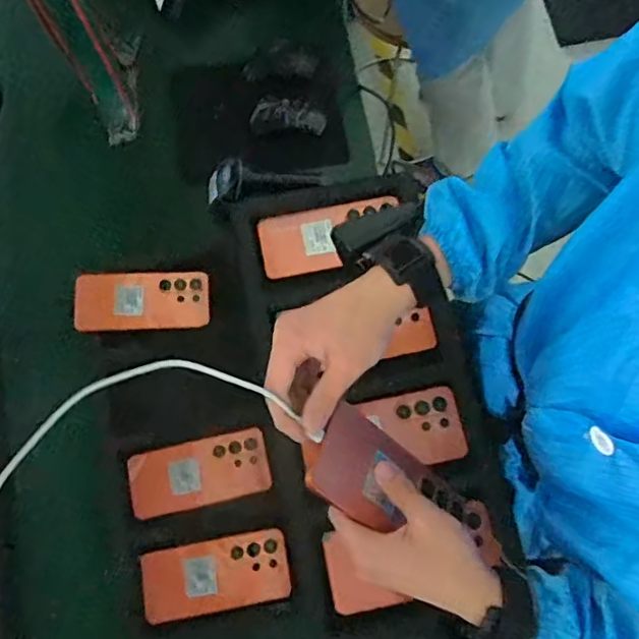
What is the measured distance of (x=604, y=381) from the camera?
14.67 inches

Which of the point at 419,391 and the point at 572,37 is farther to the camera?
the point at 572,37

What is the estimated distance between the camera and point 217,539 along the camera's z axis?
0.72 metres

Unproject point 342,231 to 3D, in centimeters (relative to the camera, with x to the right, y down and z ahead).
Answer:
(1.9, -7.3, 48.8)

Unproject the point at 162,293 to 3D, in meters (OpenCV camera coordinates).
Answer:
(-0.215, -0.035, 0.808)

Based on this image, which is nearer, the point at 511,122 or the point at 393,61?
the point at 511,122

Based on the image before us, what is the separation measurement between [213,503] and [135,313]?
0.880 feet

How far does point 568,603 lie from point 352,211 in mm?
469

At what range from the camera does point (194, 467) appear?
755mm

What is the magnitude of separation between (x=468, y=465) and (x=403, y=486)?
0.615ft

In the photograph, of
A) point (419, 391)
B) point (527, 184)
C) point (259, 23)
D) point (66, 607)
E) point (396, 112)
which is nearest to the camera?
point (527, 184)

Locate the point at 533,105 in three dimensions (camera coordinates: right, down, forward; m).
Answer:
(0.578, -0.578, 1.597)

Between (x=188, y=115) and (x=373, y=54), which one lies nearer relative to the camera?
(x=188, y=115)

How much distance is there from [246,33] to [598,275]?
0.83 metres

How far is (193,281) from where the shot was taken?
82.0cm

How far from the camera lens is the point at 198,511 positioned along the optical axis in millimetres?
737

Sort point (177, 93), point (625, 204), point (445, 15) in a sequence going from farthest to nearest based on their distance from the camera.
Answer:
point (445, 15) → point (177, 93) → point (625, 204)

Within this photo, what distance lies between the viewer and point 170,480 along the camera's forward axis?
74.9cm

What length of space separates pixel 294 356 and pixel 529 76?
1.39 m

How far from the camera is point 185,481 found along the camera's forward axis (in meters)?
0.75

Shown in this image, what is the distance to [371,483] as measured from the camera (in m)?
0.47

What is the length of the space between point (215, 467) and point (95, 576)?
0.20 meters

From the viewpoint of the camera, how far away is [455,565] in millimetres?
425
